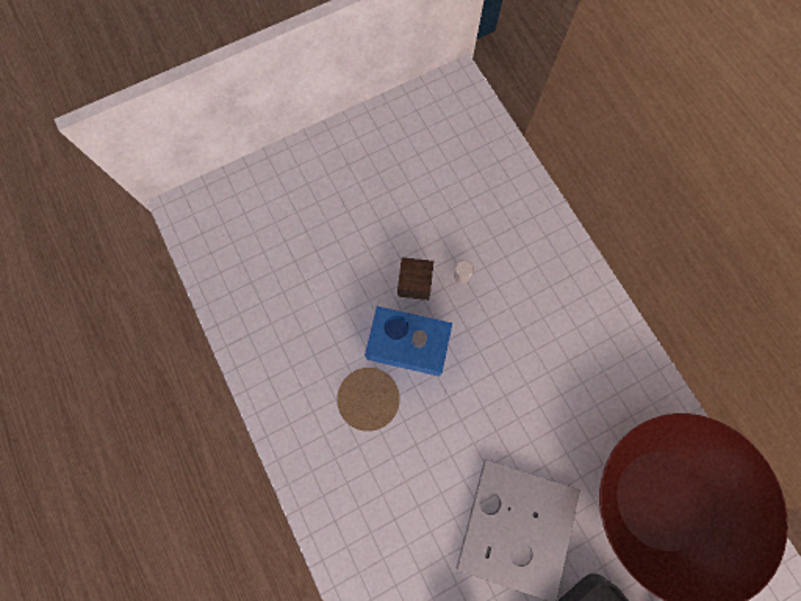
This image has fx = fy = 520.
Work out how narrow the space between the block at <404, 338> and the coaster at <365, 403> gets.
1.0 centimetres

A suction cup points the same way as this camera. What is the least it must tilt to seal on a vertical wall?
76°

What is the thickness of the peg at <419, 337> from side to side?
2.1 centimetres

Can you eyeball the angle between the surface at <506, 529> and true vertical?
90°

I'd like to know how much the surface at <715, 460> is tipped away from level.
50°

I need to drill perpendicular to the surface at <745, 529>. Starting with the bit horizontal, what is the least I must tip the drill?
37°

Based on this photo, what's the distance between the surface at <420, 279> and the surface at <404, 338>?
9.9 centimetres

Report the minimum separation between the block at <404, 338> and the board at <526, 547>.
14.4 centimetres

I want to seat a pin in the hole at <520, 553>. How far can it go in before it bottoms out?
0.6 centimetres

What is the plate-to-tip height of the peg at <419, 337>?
3.4 centimetres

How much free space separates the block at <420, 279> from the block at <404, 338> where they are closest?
3.6 centimetres

